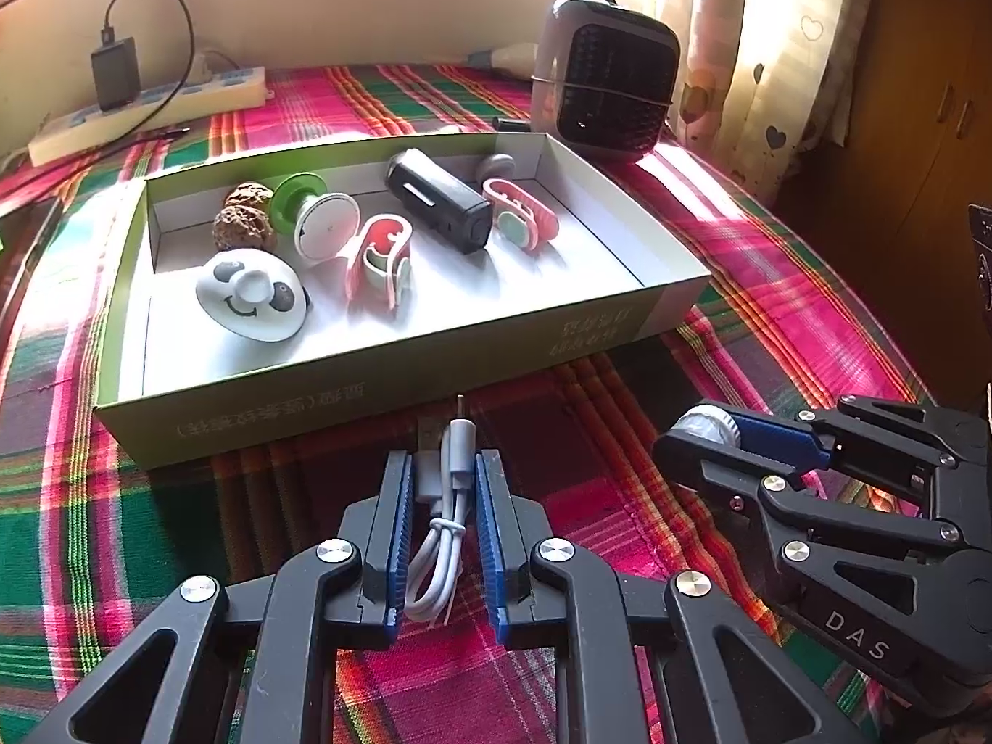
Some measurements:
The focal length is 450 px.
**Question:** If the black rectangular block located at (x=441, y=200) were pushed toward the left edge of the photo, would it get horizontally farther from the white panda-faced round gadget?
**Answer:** no

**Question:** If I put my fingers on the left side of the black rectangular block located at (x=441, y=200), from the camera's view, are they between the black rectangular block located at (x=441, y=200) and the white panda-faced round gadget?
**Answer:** yes

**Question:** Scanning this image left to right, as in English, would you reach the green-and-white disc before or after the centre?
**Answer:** before

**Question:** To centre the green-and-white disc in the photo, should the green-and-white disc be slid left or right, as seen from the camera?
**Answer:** right

